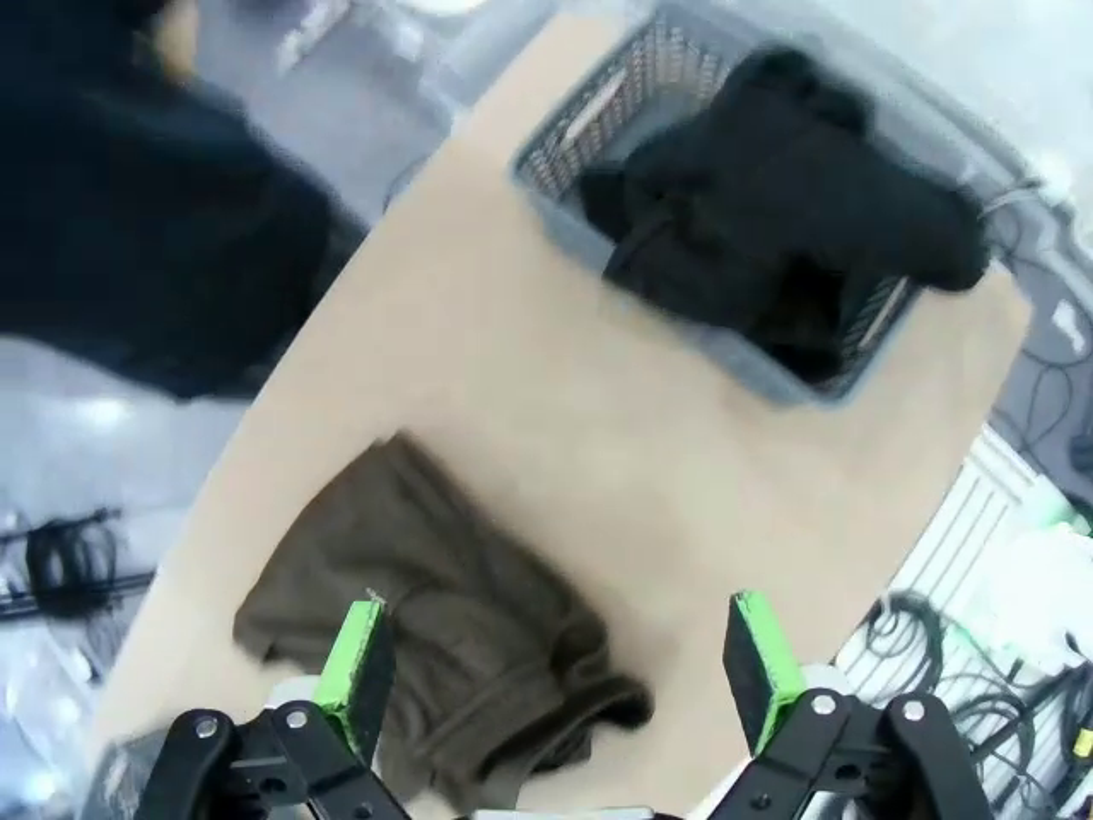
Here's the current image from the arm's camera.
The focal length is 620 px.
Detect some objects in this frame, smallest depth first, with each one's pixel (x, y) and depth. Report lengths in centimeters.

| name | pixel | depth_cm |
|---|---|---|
| black garment | [771, 214] | 33.8 |
| black garment | [149, 236] | 43.7 |
| dark brown folded garment | [504, 675] | 46.1 |
| gray plastic basket | [668, 69] | 50.9 |
| coiled black cable | [1005, 704] | 58.5 |
| coiled black cable | [880, 622] | 61.2 |
| coiled black cable | [70, 564] | 158.6 |

